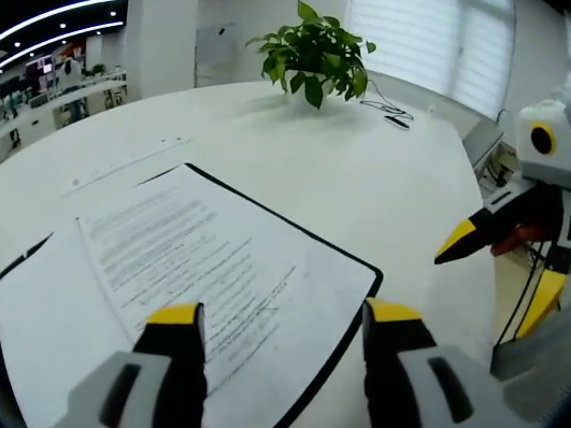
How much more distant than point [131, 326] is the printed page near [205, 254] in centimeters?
~6.7 cm
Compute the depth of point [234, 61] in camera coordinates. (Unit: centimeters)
~251.7 cm
